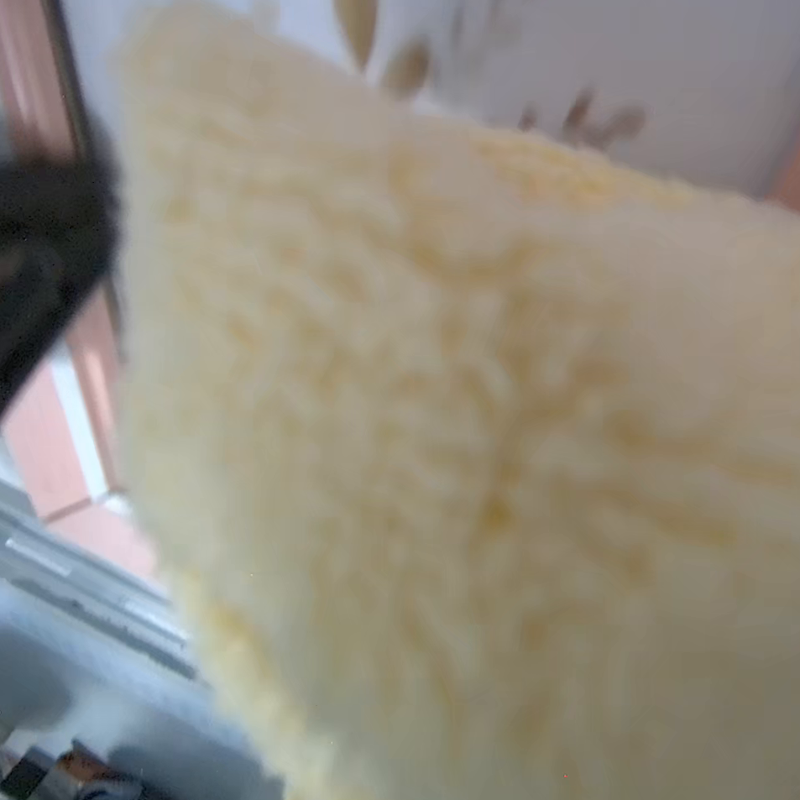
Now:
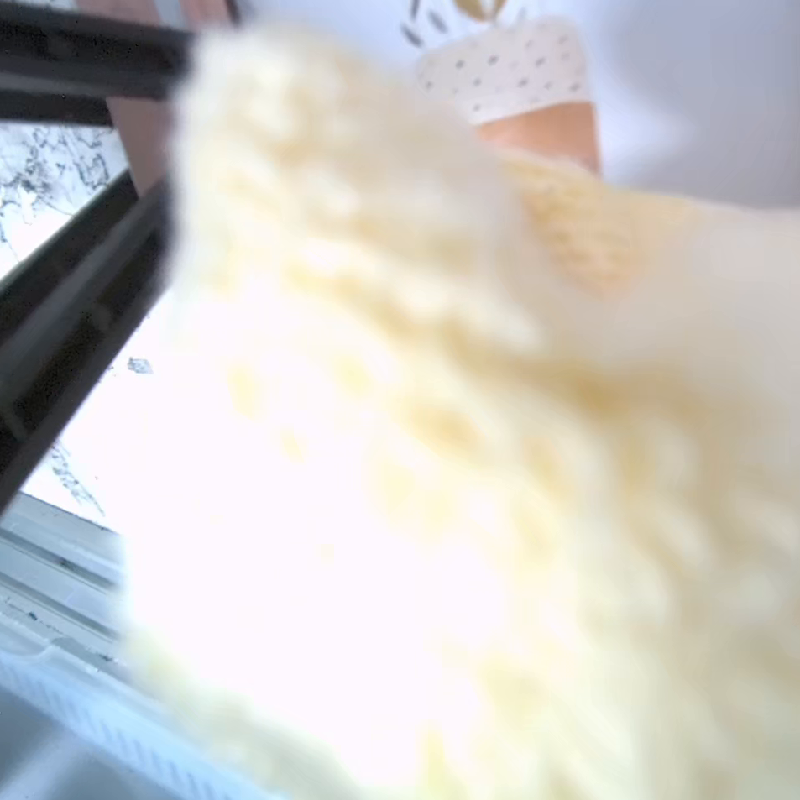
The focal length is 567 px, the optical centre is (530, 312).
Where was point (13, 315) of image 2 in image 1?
moved
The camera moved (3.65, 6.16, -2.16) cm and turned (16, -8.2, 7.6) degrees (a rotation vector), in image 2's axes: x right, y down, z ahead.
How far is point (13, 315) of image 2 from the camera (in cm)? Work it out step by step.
Match in image 1: it moved, so can't triangulate
Estimated depth ~ 8.7 cm
